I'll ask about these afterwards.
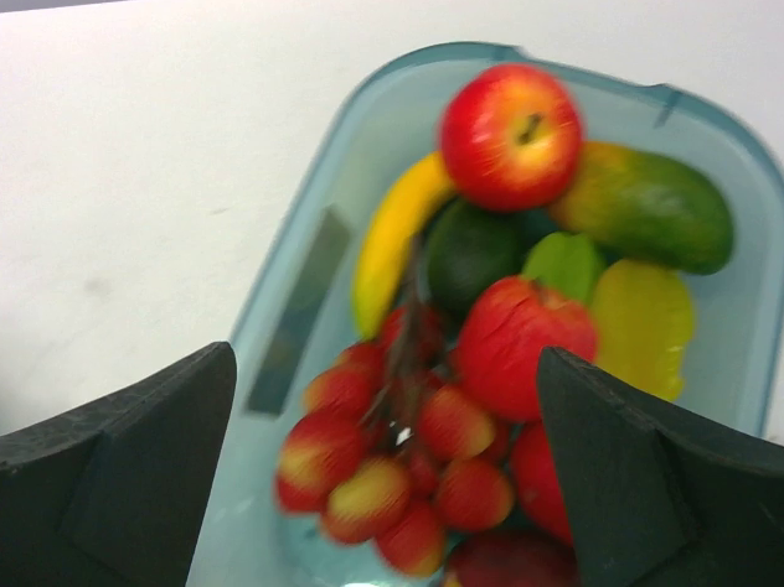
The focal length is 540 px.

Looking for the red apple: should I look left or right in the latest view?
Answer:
Right
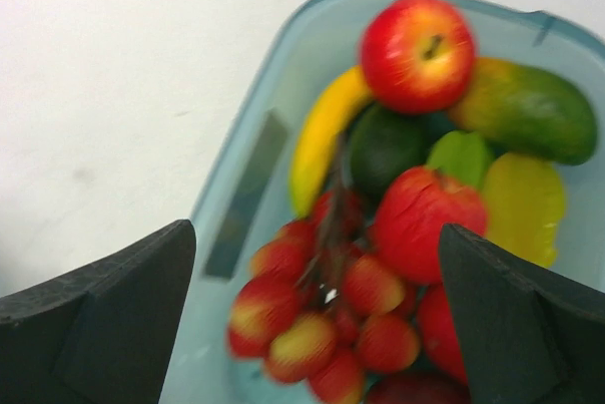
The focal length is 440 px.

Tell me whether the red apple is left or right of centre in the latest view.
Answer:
Right
